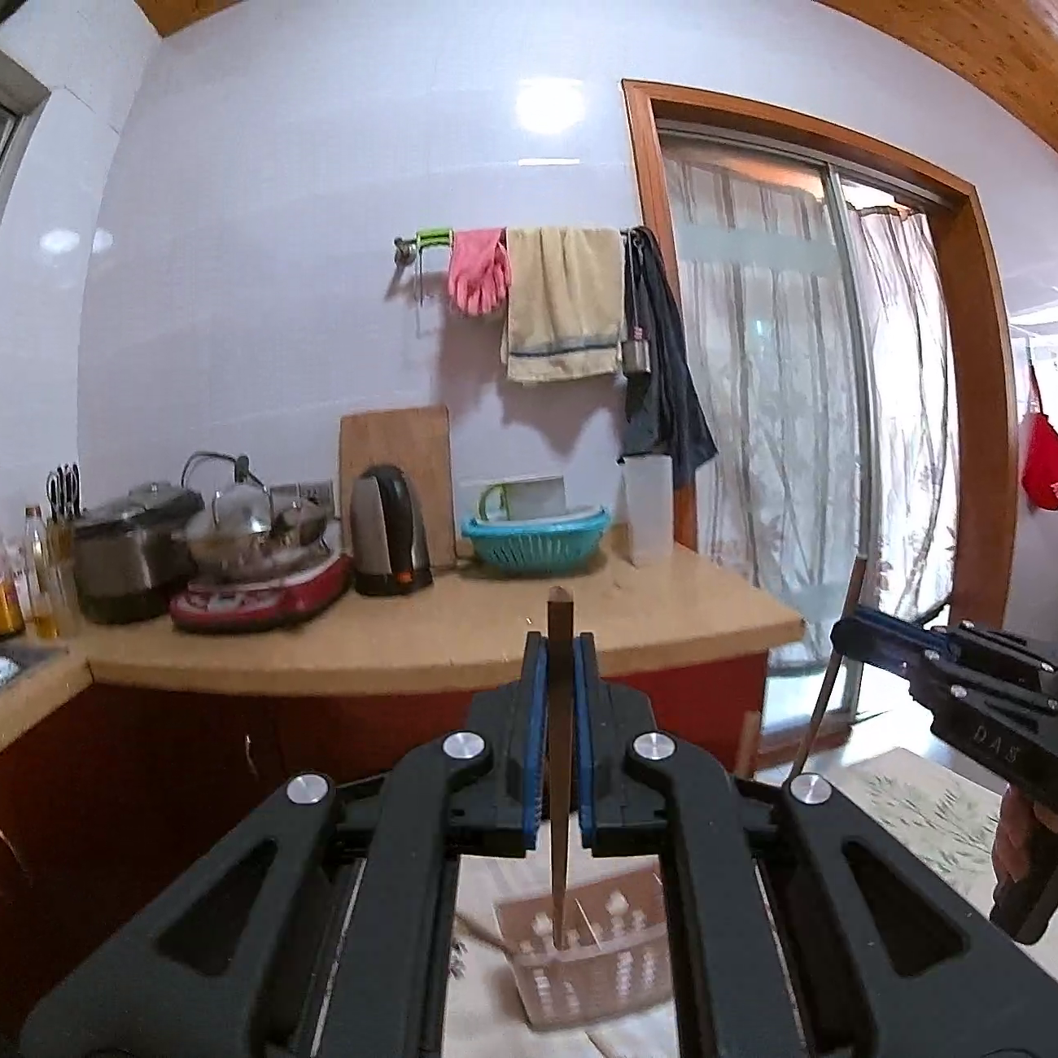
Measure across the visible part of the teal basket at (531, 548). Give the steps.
Real size: about 22.9 cm
Edge pixels: (474, 549), (600, 539)
Size in pixels = sqrt((600 - 474)^2 + (549 - 539)^2) = 126 px
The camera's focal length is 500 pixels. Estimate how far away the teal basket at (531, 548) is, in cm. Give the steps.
Distance = focal length * real size / size in pixels = 500 * 22.9 / 126 = 90.9 cm
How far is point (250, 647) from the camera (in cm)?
61.7
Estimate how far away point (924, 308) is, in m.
1.44
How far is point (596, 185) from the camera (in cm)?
104.0
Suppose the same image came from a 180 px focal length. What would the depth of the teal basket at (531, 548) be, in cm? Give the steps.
Distance = focal length * real size / size in pixels = 180 * 22.9 / 126 = 32.7 cm
